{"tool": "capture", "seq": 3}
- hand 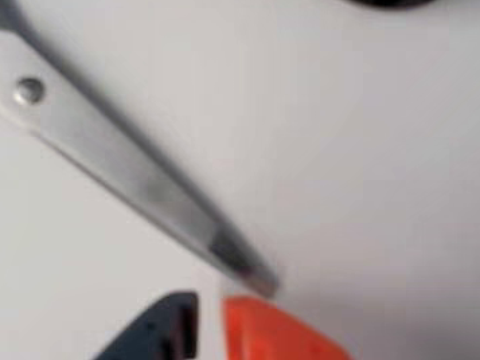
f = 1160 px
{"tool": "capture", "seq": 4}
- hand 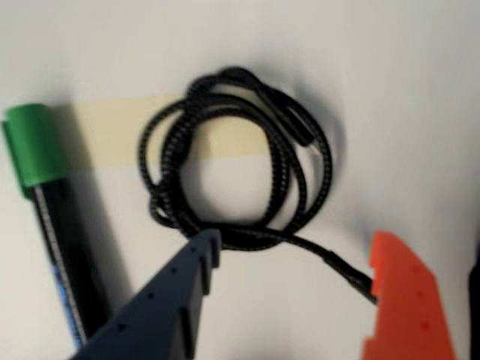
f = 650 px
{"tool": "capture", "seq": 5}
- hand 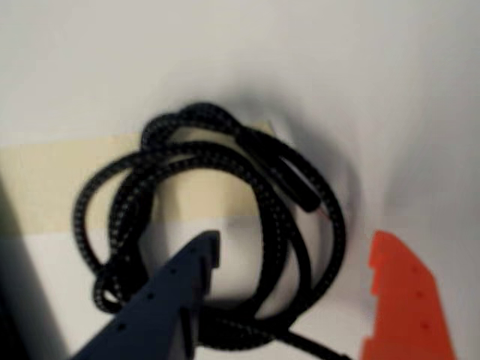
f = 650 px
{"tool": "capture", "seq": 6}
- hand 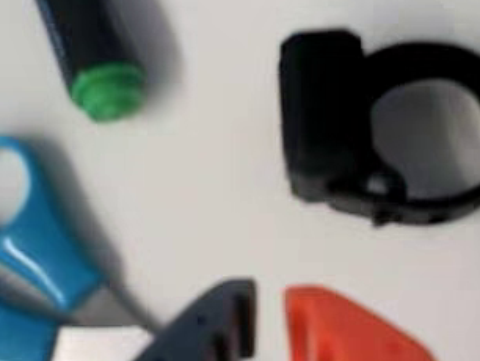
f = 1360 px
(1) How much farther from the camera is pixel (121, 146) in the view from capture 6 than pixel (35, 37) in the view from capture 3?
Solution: 9.0 cm
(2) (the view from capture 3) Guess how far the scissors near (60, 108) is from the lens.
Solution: 20.2 cm
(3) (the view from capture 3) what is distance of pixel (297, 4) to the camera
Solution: 21.2 cm
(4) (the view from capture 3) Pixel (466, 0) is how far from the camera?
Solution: 21.5 cm
